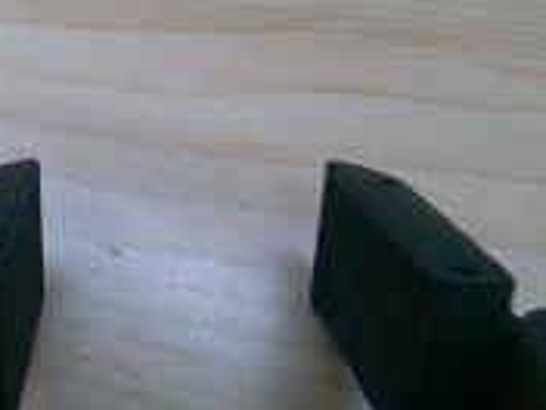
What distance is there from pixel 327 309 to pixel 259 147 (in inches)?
1.30

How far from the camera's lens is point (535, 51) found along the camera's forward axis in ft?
0.497

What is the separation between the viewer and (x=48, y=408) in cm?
9.7

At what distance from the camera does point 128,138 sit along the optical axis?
4.81 inches

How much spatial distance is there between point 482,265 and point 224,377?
4.5cm

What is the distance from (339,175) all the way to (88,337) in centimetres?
4.6

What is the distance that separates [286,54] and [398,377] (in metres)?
0.077

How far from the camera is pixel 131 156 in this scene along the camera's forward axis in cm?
12.0

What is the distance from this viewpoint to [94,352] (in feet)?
0.336

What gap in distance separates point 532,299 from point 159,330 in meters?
0.062

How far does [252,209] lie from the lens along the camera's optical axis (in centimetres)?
12.0

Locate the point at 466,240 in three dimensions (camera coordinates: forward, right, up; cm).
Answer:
(8.2, 2.1, -0.4)

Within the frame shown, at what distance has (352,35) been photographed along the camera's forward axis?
0.145 m

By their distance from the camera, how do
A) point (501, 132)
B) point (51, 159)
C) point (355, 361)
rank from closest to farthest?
point (355, 361) → point (51, 159) → point (501, 132)

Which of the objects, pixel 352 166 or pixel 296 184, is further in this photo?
pixel 296 184

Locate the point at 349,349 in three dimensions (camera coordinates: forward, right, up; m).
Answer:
(0.101, 0.010, -0.021)

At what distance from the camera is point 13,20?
13.0 cm

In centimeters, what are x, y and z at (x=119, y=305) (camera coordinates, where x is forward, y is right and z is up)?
(10.7, -2.5, -1.6)

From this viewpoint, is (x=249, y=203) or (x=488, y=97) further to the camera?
(x=488, y=97)

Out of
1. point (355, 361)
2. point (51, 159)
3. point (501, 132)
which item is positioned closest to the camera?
point (355, 361)

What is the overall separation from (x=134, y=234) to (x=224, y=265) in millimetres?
16

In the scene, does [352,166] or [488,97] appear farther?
[488,97]

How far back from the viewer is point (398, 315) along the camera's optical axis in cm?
8.1
